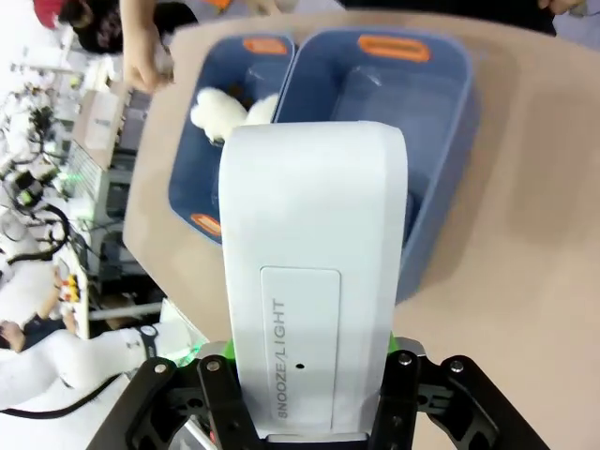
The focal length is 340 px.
Between the surface at <367, 49> and the surface at <412, 262>, the more distant from the lens is the surface at <367, 49>.
Between the surface at <262, 105> and the surface at <566, 118>, the more distant from the lens is the surface at <262, 105>.
Between the surface at <388, 399> and the surface at <524, 49>, the more distant from the lens is the surface at <524, 49>.
The z-distance from the camera to the surface at <243, 148> is 3.3 inches.
The surface at <367, 49> lies at a distance from the surface at <262, 105> of about 6.7 inches.
Going straight from the surface at <412, 262> to the surface at <388, 399> covers 8.5 inches.
